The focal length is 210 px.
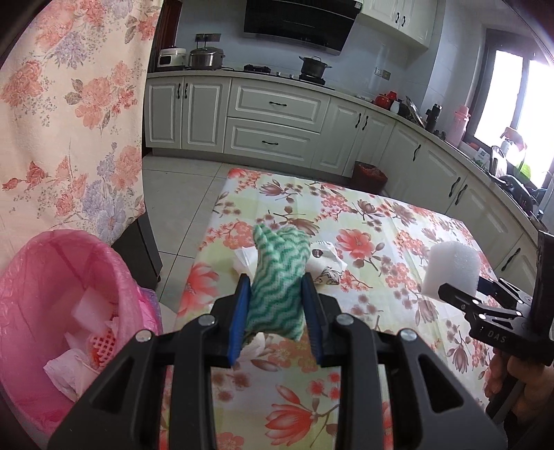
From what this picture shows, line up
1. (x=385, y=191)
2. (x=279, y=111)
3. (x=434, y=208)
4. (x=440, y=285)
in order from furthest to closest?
(x=385, y=191)
(x=279, y=111)
(x=434, y=208)
(x=440, y=285)

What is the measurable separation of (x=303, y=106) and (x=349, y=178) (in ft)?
2.499

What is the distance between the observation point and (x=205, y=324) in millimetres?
73

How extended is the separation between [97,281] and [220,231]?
0.688 ft

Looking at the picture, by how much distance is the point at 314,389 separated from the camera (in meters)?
0.180

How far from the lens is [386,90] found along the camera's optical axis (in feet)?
5.427

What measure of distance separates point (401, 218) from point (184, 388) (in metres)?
0.545

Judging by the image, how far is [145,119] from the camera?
4.670 ft

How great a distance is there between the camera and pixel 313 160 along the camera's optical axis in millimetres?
1705

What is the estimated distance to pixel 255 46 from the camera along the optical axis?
56.82 inches

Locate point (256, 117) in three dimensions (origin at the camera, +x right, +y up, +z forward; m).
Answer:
(-0.151, 0.846, 1.470)

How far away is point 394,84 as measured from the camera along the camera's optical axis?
62.79 inches

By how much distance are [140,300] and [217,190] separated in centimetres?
131.2

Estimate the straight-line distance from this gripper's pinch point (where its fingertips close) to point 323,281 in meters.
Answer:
0.140

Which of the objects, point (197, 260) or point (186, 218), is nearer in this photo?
point (197, 260)

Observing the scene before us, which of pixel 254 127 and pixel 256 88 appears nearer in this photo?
pixel 256 88

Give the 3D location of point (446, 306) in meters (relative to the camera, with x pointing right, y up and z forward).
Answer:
(0.317, -0.146, 0.282)

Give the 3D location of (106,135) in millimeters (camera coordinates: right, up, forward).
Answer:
(-384, 210, 337)

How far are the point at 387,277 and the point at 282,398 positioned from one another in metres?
0.249

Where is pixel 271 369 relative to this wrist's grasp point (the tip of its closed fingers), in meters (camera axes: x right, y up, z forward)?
(-0.004, -0.116, 0.062)

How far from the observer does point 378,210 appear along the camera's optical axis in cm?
46.1

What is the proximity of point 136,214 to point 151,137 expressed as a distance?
1429 millimetres

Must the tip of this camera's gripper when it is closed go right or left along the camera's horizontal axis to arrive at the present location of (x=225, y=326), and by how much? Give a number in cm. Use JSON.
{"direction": "left", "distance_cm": 2.0}

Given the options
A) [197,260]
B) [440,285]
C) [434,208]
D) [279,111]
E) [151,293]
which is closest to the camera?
[440,285]

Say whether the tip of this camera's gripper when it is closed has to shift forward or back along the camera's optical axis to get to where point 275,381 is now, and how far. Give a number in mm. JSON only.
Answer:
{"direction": "forward", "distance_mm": 51}

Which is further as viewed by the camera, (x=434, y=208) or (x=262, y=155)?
(x=262, y=155)

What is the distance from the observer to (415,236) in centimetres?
42.0
